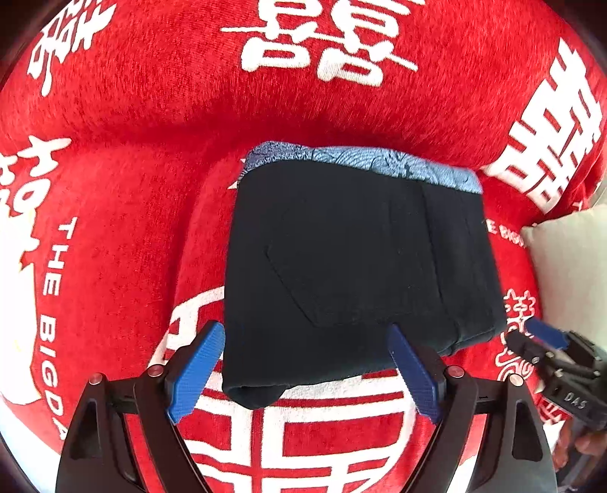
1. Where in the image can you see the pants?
(341, 258)
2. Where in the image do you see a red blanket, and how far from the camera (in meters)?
(132, 189), 0.212m
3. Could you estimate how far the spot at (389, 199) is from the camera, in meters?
0.176
